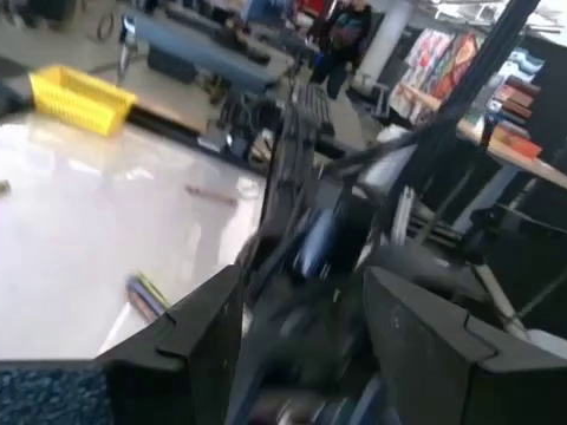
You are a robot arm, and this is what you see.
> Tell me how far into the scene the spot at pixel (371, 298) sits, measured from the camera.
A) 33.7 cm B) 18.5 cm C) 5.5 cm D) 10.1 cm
D
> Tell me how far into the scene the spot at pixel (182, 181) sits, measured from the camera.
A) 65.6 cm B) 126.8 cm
A
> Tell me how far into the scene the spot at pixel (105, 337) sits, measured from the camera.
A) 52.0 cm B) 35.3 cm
B
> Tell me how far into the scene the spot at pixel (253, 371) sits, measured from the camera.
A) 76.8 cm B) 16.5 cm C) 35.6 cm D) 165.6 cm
B
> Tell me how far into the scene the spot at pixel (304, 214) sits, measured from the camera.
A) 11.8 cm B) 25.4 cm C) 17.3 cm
B
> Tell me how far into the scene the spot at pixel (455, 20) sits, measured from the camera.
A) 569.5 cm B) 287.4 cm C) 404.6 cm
C
